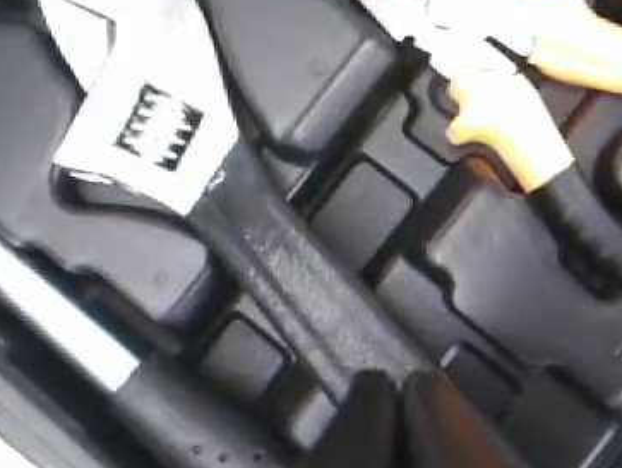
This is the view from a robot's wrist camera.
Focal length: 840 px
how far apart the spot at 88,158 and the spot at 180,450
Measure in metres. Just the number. 0.072
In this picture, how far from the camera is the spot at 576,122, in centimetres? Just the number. 20.3
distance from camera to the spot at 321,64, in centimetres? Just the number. 19.9
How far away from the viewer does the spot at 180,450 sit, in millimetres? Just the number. 197
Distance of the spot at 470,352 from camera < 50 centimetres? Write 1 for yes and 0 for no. 1
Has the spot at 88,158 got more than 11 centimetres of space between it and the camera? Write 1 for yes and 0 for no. 1
